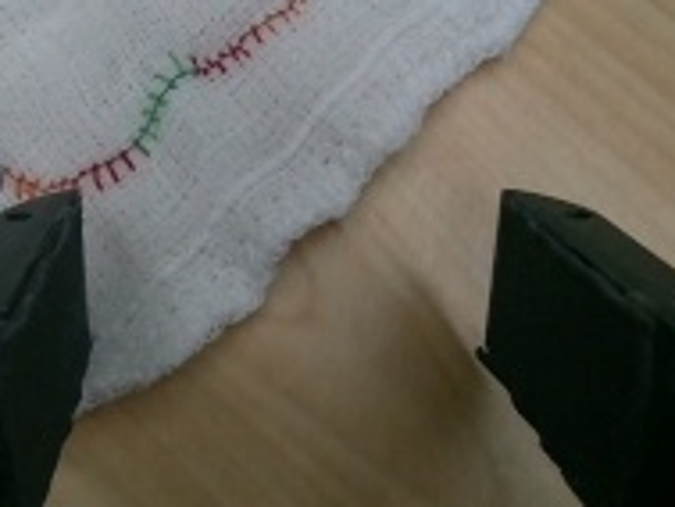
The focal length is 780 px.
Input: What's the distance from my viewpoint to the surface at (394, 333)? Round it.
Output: About 12 centimeters.
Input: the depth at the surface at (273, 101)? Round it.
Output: Estimated at 12 centimeters.
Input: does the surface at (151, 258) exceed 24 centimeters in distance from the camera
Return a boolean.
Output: False
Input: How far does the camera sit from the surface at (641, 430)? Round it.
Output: Its depth is about 7 centimeters.
